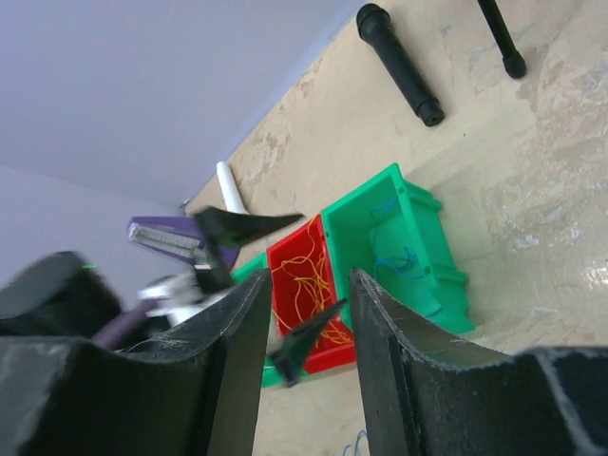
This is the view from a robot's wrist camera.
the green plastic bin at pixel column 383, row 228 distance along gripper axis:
9.3 in
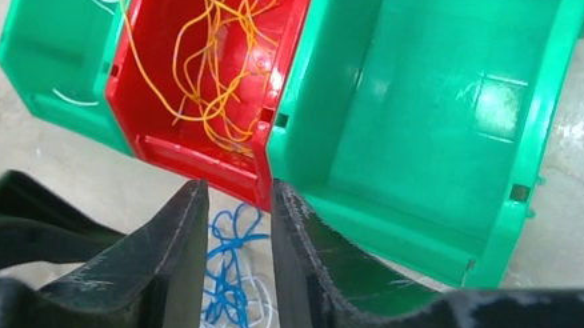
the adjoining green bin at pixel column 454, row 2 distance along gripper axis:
6.8 in
